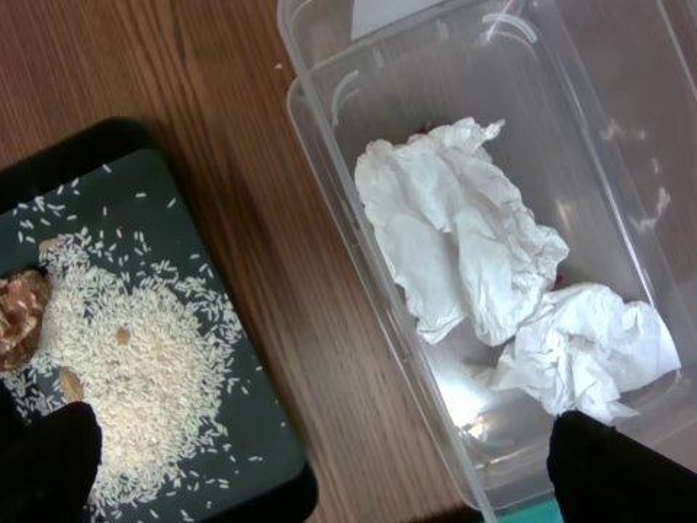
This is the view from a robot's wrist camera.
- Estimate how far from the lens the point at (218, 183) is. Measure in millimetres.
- 317mm
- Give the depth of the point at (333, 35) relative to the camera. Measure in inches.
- 11.8in
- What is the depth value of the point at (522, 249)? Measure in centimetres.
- 28.6cm
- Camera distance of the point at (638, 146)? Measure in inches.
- 12.4in
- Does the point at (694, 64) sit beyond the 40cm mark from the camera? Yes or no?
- no
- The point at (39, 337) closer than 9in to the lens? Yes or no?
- no
